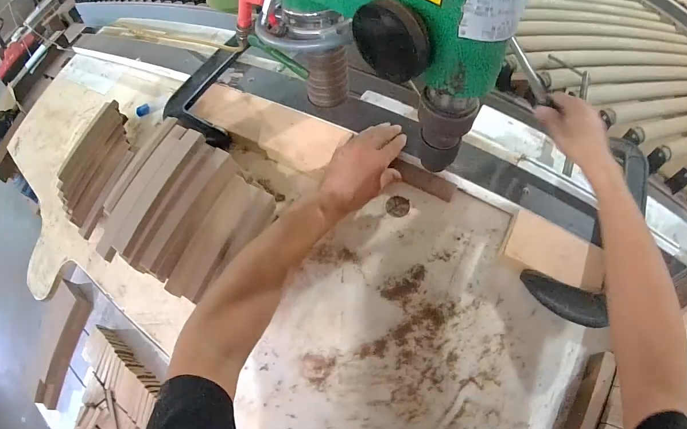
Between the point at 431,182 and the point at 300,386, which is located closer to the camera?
the point at 300,386

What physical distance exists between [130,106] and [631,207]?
93.9cm

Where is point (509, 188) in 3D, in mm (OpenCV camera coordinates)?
(237, -42, 471)

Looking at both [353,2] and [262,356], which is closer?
[353,2]

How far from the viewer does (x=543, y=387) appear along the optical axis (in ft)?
1.235

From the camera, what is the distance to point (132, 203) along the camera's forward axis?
0.391m

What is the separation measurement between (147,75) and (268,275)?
65.9 centimetres

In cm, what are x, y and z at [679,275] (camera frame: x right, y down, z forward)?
(52.8, 8.4, 36.4)

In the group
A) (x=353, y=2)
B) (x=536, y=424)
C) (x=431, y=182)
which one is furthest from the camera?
(x=431, y=182)

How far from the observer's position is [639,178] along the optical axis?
16.15 inches

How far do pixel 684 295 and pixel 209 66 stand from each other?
37.40 inches

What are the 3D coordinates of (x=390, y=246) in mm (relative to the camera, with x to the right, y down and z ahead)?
(64, 44, 483)

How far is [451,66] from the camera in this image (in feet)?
0.893

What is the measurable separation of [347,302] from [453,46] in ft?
1.103

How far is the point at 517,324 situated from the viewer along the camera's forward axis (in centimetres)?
41.7

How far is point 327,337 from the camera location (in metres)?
0.441

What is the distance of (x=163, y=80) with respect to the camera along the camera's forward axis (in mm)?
682

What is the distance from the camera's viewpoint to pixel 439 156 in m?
0.427

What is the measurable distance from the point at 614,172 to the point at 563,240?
15.5 cm

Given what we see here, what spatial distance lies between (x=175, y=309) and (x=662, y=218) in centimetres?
89.0

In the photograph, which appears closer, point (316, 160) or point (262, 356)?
point (262, 356)

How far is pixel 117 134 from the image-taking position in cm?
54.4

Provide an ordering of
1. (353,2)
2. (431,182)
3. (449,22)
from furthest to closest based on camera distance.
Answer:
(431,182), (353,2), (449,22)
